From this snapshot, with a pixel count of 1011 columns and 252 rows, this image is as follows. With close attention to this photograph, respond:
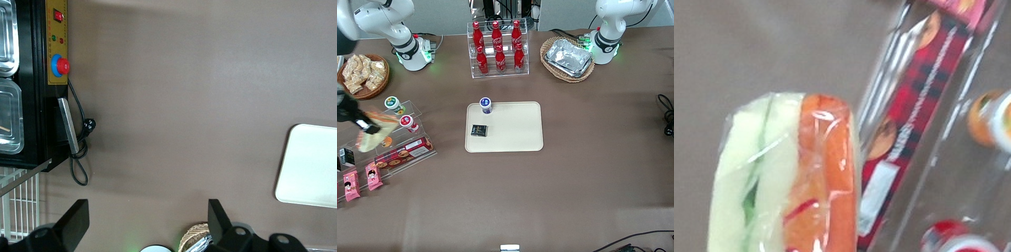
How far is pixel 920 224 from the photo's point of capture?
557 mm

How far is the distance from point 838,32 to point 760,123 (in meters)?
0.413

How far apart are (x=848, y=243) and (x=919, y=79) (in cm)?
33.4

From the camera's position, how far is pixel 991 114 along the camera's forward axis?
406 millimetres

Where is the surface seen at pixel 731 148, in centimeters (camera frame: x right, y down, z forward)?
(-3.7, 0.8, 15.5)

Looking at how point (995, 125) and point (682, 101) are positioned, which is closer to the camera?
point (995, 125)

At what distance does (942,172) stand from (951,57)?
5.98 inches

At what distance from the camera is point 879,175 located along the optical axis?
1.491ft

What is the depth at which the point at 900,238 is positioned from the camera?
0.562 meters

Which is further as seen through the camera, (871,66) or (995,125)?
(871,66)

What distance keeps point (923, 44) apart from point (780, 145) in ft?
1.052

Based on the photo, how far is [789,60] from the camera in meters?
0.561

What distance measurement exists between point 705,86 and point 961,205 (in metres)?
0.333

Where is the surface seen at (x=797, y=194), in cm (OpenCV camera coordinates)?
(-1.4, 2.1, 14.1)

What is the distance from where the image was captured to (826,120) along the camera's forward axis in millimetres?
161

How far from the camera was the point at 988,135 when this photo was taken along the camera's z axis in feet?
1.411

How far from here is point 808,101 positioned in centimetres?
16.7

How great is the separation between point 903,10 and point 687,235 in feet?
1.223

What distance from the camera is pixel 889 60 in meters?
0.556

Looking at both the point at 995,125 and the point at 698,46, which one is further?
the point at 698,46

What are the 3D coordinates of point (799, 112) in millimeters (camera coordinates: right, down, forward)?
(-15, -4, 163)
